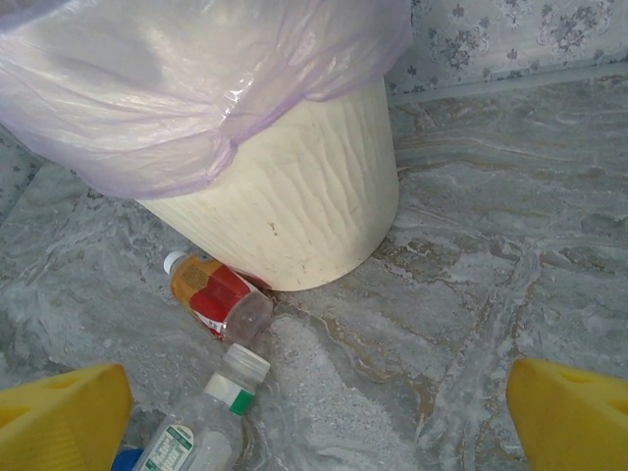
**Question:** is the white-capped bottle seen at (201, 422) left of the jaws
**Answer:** yes

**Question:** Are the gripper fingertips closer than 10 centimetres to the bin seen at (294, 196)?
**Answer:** no

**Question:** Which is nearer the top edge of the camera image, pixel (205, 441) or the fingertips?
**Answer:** the fingertips

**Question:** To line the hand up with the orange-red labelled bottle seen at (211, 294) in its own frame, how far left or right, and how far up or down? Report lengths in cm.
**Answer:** left by 9.6, then down by 12.8

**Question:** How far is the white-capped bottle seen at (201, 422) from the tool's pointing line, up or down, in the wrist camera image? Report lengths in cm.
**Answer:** down by 18.6

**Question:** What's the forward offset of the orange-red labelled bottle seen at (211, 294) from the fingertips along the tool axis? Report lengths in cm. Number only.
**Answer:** 22.7

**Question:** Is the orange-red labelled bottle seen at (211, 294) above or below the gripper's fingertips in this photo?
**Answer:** above

